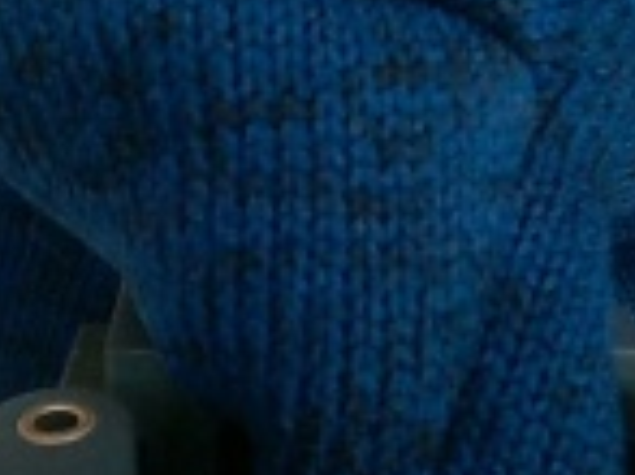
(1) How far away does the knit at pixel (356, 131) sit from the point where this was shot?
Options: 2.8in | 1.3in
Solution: 2.8in
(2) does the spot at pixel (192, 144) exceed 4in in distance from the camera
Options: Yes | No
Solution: No
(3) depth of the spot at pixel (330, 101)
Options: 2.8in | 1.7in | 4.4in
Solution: 2.8in
